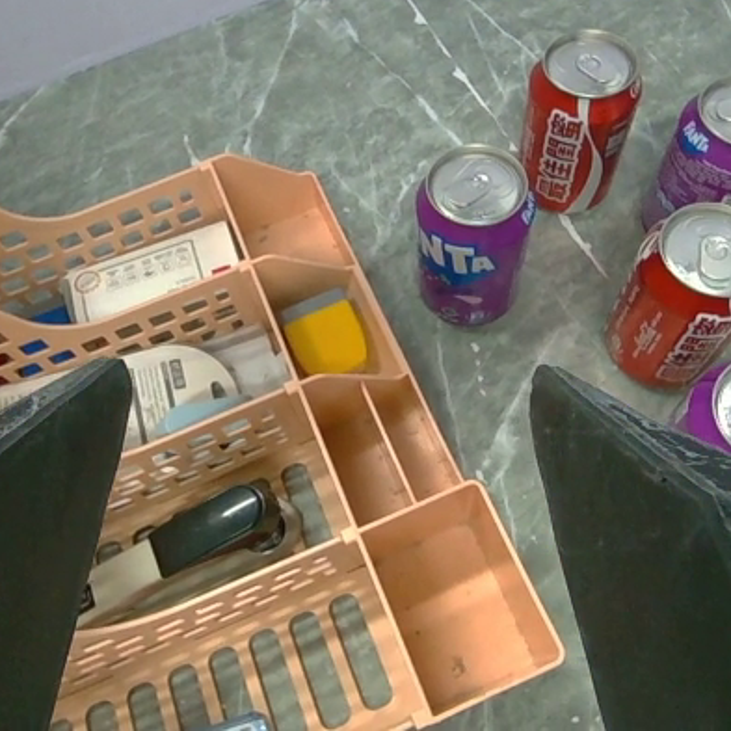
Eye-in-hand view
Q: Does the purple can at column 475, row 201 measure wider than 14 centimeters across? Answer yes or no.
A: No.
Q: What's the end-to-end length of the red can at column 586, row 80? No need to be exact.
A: ~12 centimeters.
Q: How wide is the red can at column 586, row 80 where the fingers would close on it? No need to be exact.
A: ~6 centimeters.
